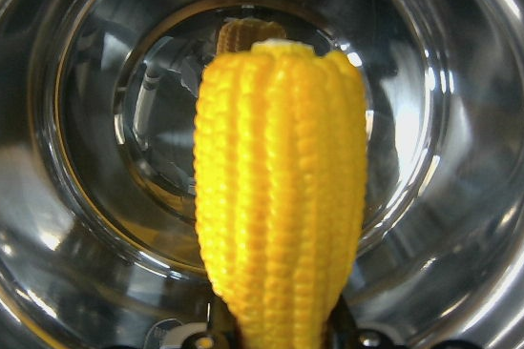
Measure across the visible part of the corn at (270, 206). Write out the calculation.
True size ≈ 4.6 cm
Edges: (196, 206), (363, 206)
Size in pixels = 363 - 196 = 167 px
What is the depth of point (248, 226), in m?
0.11
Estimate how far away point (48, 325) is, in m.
0.18
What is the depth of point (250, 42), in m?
0.18
